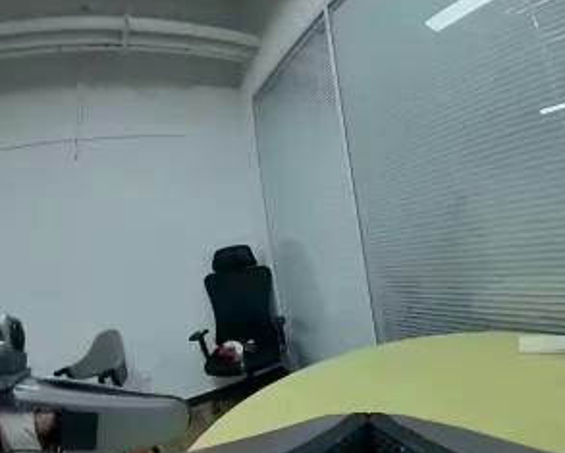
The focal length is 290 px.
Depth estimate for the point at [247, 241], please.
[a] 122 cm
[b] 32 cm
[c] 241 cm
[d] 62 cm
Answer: c
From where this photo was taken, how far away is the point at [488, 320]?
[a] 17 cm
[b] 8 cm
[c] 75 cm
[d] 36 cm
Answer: c
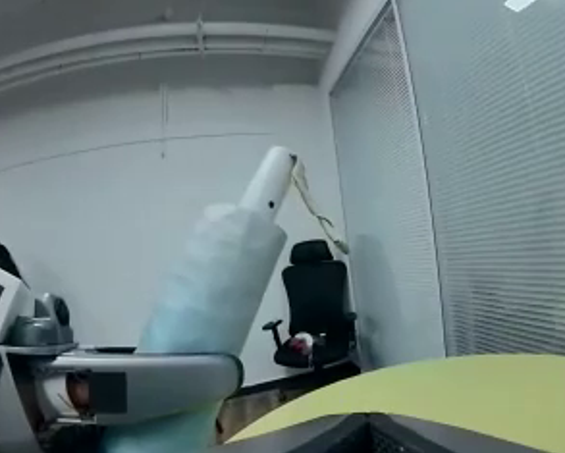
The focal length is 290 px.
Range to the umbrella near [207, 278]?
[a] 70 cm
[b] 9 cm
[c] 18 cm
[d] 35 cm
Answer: c
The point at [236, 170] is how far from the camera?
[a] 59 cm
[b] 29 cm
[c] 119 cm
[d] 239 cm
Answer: d
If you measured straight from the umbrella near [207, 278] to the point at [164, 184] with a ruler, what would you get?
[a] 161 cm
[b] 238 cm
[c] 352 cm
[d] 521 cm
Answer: b
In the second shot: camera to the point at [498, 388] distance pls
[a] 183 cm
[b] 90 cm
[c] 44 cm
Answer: c
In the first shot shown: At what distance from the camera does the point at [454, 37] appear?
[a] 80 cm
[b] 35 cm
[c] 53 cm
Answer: a
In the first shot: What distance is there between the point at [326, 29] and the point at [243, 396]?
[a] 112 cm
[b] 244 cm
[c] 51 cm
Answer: b
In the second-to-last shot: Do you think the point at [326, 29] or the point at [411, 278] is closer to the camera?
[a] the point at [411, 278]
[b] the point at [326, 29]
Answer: a
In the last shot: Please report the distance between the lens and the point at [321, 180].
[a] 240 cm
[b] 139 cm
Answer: a
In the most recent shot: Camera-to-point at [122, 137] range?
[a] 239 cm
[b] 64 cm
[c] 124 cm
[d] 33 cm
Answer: a
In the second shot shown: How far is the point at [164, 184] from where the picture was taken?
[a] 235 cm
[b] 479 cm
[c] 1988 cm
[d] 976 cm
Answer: a
